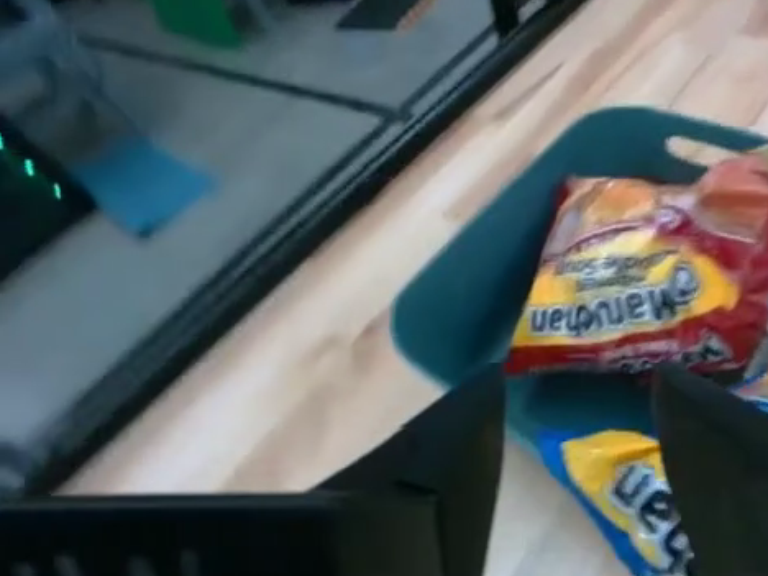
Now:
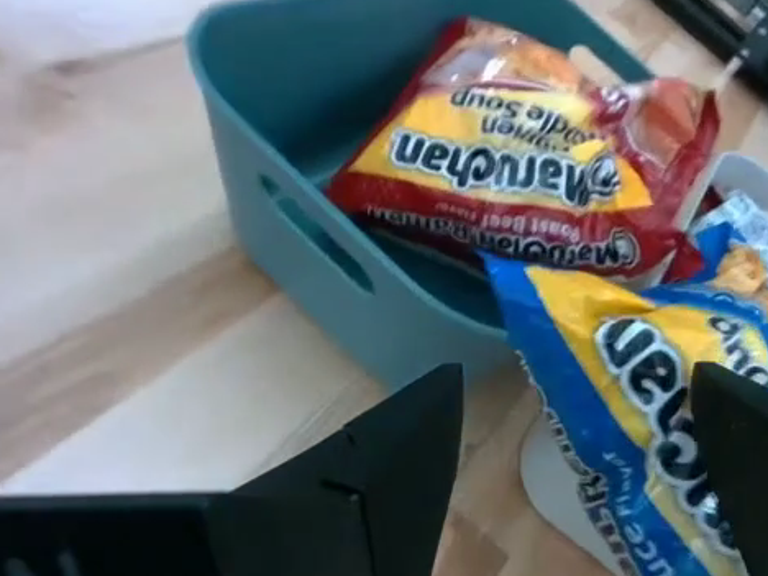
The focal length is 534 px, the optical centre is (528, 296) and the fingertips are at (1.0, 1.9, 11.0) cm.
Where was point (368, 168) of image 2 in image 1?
[520, 342]
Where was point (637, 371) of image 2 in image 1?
[643, 509]
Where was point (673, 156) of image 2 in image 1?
[763, 223]
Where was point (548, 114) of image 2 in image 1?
[619, 258]
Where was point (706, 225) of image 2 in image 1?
out of view
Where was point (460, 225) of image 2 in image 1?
[591, 363]
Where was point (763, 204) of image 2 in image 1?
out of view
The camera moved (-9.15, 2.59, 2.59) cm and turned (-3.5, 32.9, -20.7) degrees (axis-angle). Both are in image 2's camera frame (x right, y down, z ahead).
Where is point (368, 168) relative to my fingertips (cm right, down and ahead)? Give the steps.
Same point in image 1: (520, 342)
Lens distortion: small
With the camera's turn undone = (520, 342) rotated by (3.5, -32.9, 20.7) degrees = (165, 244)
Shift in x = 165 - 368 = -203 px
Pixels from centre = 165 - 528 = -363 px
Depth = (focal length * move right - pixels from centre * move ahead) / shift = (534 * (-9.15) - (-363) * 2.59) / (-203) = (-4886.1 - (-940.17)) / (-203) = -3945.93 / (-203) = 19.4 cm
Right of the camera = (x - centre x) * depth / focal length = (368 - 528) * 19.4 / 534 = -5.8 cm
Down from the camera = (y - centre y) * depth / focal length = (168 - 296) * 19.4 / 534 = -4.7 cm
Offset = (right, down, depth) - fingertips = (-5.8, -4.7, 19.4) - (1.0, 1.9, 11.0) = (-6.8, -6.6, 8.4) cm
If I closed now, would that point be between the fingertips? no
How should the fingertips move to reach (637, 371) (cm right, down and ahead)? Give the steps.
Same point in image 1: (643, 509)
Lens distortion: small
With the camera's turn undone = (643, 509) rotated by (3.5, -32.9, 20.7) degrees = (248, 458)
Shift in x = 248 - 637 = -389 px
Pixels from centre = 248 - 528 = -280 px
Depth = (focal length * move right - pixels from centre * move ahead) / shift = (534 * (-9.15) - (-280) * 2.59) / (-389) = (-4886.1 - (-725.2)) / (-389) = -4160.9 / (-389) = 10.7 cm
Right of the camera = (x - centre x) * depth / focal length = (637 - 528) * 10.7 / 534 = 2.2 cm
Down from the camera = (y - centre y) * depth / focal length = (371 - 296) * 10.7 / 534 = 1.5 cm
Offset = (right, down, depth) - fingertips = (2.2, 1.5, 10.7) - (1.0, 1.9, 11.0) = (1.2, -0.4, -0.3) cm
If I closed now, would that point be between the fingertips? yes
